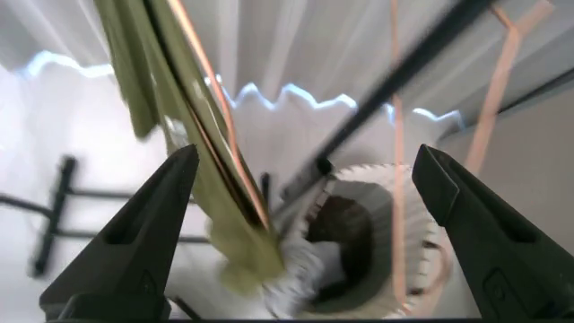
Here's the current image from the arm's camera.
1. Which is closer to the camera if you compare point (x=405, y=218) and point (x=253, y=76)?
point (x=405, y=218)
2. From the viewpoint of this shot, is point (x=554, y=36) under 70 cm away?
no
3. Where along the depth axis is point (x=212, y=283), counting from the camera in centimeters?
101.5 cm
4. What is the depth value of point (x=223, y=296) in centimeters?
101.0 cm
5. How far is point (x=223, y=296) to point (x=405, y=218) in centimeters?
66.6 cm
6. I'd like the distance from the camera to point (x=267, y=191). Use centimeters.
114.2 cm
